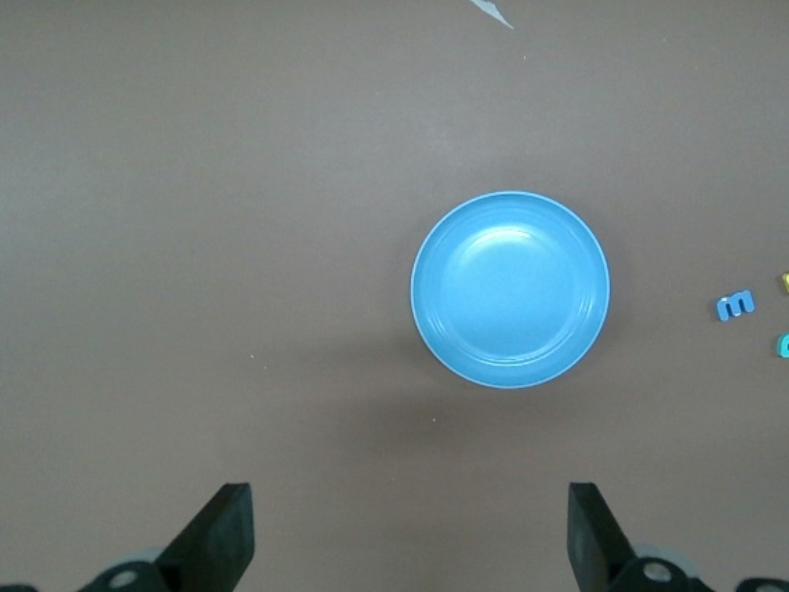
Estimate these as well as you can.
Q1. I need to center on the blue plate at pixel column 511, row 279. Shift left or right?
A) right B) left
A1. A

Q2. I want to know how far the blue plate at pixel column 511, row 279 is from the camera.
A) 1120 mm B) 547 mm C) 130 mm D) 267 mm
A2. B

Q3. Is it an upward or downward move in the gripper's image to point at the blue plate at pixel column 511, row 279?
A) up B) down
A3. A

